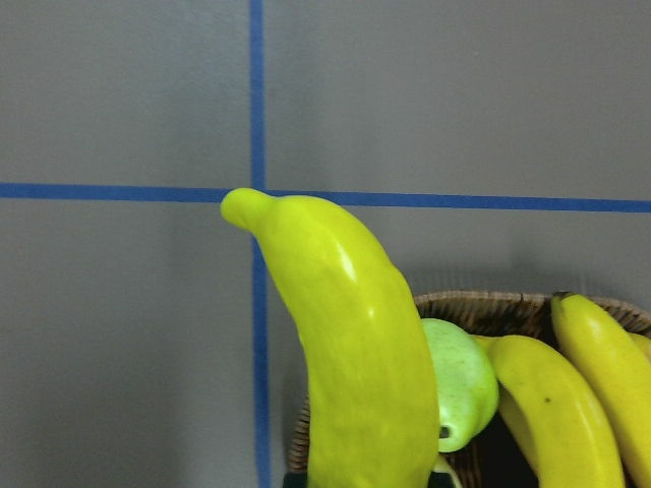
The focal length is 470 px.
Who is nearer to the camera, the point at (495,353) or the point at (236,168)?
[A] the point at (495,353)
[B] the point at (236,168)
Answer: [A]
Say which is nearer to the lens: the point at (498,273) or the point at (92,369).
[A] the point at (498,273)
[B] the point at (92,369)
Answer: [B]
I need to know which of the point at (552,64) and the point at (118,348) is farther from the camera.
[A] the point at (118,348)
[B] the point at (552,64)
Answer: [B]
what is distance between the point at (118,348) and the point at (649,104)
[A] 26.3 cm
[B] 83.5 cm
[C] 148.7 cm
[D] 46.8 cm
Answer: [D]
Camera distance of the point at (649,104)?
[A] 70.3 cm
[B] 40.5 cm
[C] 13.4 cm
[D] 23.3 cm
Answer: [B]
